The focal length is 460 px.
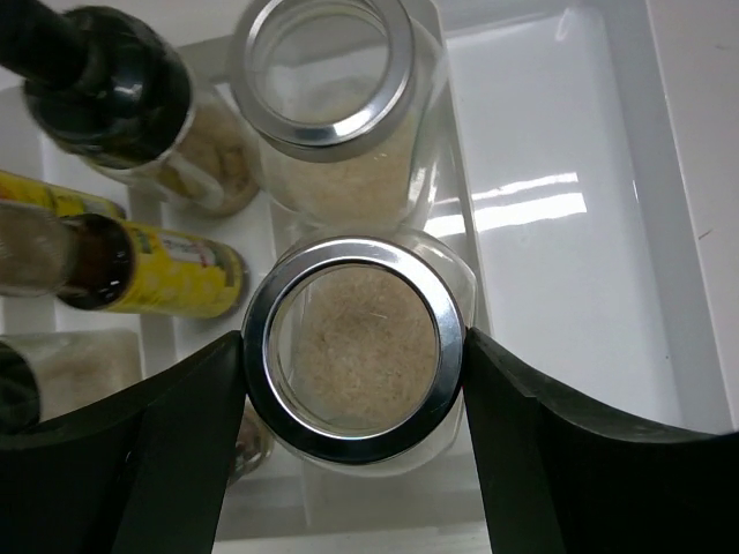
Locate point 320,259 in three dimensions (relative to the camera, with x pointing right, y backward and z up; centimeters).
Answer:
(-1.6, -14.4, 0.7)

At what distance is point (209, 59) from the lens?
267 millimetres

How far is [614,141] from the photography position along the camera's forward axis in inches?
9.84

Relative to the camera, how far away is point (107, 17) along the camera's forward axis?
0.16 metres

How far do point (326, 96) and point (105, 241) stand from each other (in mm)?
94

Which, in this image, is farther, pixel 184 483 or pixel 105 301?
pixel 105 301

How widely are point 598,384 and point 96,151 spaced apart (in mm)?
258

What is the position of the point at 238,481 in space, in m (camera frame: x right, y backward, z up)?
(-0.076, -0.260, -0.116)

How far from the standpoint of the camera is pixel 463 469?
9.61 inches

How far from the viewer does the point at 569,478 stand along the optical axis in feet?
0.23

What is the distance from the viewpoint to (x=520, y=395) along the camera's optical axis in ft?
0.30

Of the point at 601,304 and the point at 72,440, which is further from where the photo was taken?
the point at 601,304

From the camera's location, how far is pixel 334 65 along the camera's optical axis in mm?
167

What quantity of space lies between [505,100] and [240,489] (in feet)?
0.88

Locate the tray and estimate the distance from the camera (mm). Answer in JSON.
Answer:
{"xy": [554, 266], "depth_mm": 248}

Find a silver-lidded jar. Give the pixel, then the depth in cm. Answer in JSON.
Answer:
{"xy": [352, 369], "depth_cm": 14.7}

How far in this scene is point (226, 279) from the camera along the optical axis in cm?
23.6

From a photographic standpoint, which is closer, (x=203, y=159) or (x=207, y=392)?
(x=207, y=392)

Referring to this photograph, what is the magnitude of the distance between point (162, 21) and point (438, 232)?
0.741 ft
